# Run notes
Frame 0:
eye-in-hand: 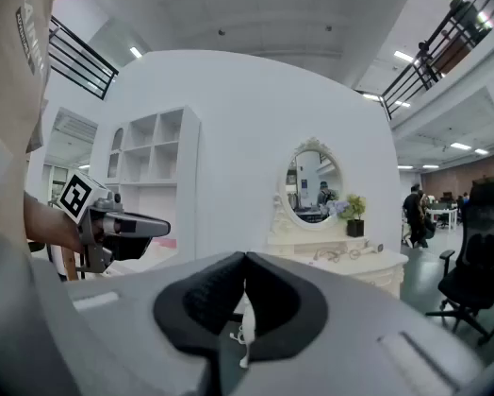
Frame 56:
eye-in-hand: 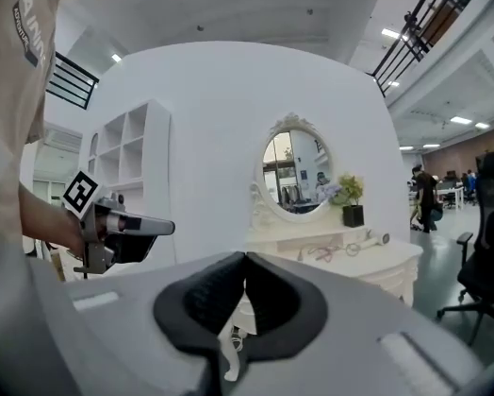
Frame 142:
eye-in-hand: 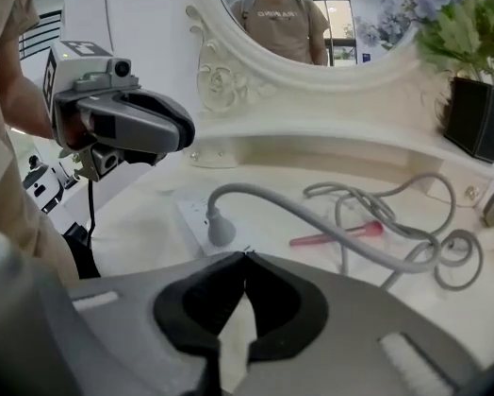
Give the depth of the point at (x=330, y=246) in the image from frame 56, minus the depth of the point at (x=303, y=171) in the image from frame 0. -33.6 centimeters
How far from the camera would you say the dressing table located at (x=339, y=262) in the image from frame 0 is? approximately 75.7 centimeters
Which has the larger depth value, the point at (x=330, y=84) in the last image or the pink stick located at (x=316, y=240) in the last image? the point at (x=330, y=84) in the last image
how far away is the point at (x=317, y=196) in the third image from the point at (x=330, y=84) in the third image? approximately 21.6 centimeters
